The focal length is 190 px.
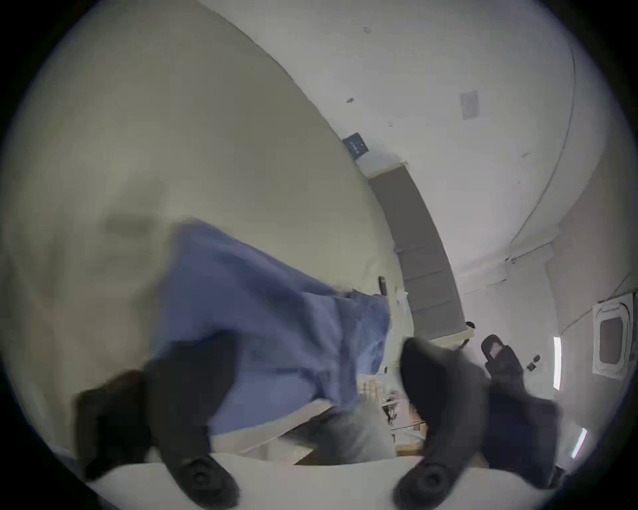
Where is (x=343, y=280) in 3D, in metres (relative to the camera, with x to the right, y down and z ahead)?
(0.048, 0.050, 0.377)

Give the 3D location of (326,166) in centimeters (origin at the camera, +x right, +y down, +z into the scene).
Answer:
(1.9, -26.1, 51.2)

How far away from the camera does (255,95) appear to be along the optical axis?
0.28 metres

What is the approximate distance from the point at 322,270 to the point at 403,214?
3.079 ft

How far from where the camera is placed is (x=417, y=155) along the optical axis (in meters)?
1.18

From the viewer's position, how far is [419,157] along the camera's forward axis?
47.02 inches

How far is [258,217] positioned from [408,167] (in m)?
1.40

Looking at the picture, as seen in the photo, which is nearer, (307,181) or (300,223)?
(300,223)

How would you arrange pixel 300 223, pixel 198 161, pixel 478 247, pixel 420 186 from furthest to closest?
1. pixel 478 247
2. pixel 420 186
3. pixel 300 223
4. pixel 198 161

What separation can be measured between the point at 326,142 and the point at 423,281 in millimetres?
799

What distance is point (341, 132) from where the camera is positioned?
1.01 metres

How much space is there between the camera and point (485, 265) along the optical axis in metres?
3.16

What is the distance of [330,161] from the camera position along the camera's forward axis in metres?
0.58

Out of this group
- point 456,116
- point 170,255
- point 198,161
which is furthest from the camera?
point 456,116

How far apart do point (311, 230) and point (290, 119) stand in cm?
32.7

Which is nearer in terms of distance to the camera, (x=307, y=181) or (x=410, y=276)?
(x=307, y=181)

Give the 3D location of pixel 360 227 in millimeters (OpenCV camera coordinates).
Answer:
(137, -93, 615)

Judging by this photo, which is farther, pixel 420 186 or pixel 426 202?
pixel 426 202

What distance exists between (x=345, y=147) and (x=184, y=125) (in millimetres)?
1114

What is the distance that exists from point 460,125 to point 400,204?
813 mm

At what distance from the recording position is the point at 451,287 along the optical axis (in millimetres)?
792

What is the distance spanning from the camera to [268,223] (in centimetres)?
23.2

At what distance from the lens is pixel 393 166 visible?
1.23m
